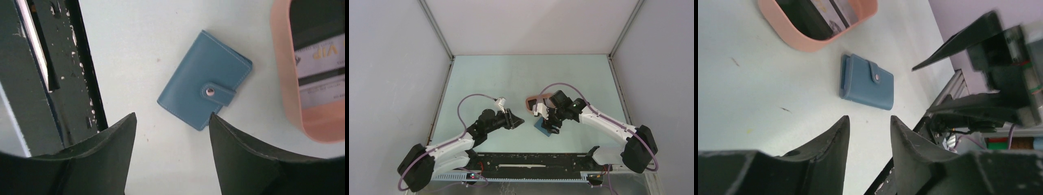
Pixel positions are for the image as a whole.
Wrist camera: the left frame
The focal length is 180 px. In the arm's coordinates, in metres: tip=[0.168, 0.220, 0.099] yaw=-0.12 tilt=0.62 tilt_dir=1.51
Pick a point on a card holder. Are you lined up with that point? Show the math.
Card holder: at (203, 85)
Spot straight below the gripper: (174, 95)
Error right in the image ≈ 0.035 m
Error up in the image ≈ 0.013 m
Image right, in the arm's axes = (cos(yaw), sin(yaw)) = (cos(-0.12), sin(-0.12)) = (0.993, -0.120)
Image up, in the arm's axes = (-sin(yaw), cos(yaw)) = (0.120, 0.993)
Move = error right × image right + error up × image up = 0.035 × (0.993, -0.120) + 0.013 × (0.120, 0.993) = (0.036, 0.009) m
Target = tip + move = (0.168, 0.220) + (0.036, 0.009) = (0.204, 0.229) m
Length of the move = √(0.036² + 0.009²) = 0.037 m
Lined up (within 0.02 m)? 0.037 ≥ 0.02, so no
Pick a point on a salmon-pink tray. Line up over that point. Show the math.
Salmon-pink tray: at (282, 81)
Spot straight below the gripper: (174, 95)
Error right in the image ≈ 0.134 m
Error up in the image ≈ 0.017 m
Image right, in the arm's axes = (cos(yaw), sin(yaw)) = (cos(-0.12), sin(-0.12)) = (0.993, -0.120)
Image up, in the arm's axes = (-sin(yaw), cos(yaw)) = (0.120, 0.993)
Move = error right × image right + error up × image up = 0.134 × (0.993, -0.120) + 0.017 × (0.120, 0.993) = (0.135, 0.001) m
Target = tip + move = (0.168, 0.220) + (0.135, 0.001) = (0.303, 0.221) m
Length of the move = √(0.135² + 0.001²) = 0.135 m
Lined up before moving (within 0.02 m)? 0.135 ≥ 0.02, so no
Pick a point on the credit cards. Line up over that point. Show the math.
Credit cards: at (321, 61)
Spot straight below the gripper: (174, 95)
Error right in the image ≈ 0.175 m
Error up in the image ≈ 0.042 m
Image right, in the arm's axes = (cos(yaw), sin(yaw)) = (cos(-0.12), sin(-0.12)) = (0.993, -0.120)
Image up, in the arm's axes = (-sin(yaw), cos(yaw)) = (0.120, 0.993)
Move = error right × image right + error up × image up = 0.175 × (0.993, -0.120) + 0.042 × (0.120, 0.993) = (0.179, 0.021) m
Target = tip + move = (0.168, 0.220) + (0.179, 0.021) = (0.347, 0.241) m
Length of the move = √(0.179² + 0.021²) = 0.180 m
Lined up before moving (within 0.02 m)? 0.180 ≥ 0.02, so no
